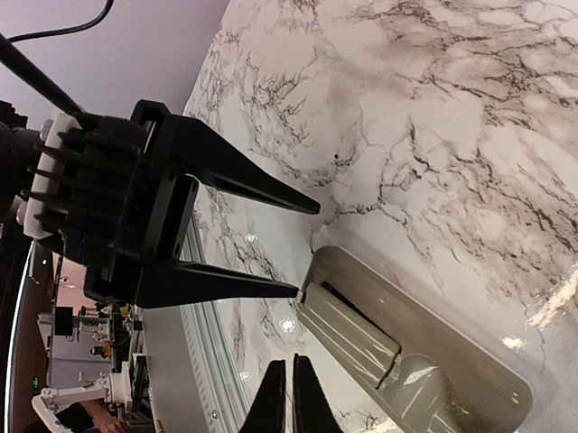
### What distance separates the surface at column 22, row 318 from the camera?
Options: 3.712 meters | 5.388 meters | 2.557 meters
2.557 meters

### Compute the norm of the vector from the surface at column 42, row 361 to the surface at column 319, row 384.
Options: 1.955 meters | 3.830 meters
3.830 meters

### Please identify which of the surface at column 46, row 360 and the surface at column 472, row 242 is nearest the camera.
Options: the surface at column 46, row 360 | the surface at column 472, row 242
the surface at column 472, row 242

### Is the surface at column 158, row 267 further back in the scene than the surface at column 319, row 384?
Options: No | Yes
Yes

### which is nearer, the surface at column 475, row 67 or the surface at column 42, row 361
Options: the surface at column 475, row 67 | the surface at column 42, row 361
the surface at column 475, row 67

